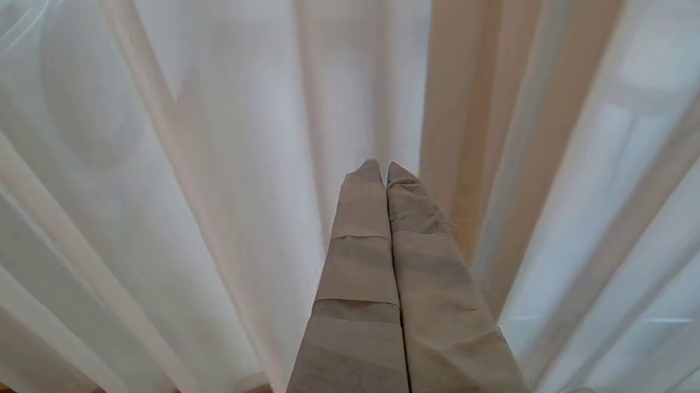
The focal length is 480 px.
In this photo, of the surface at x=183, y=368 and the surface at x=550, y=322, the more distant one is the surface at x=183, y=368.
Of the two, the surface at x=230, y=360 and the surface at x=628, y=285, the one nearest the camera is the surface at x=628, y=285.
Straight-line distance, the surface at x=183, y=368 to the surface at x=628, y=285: 82 centimeters.
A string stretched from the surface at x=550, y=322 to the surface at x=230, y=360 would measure 66 centimeters.
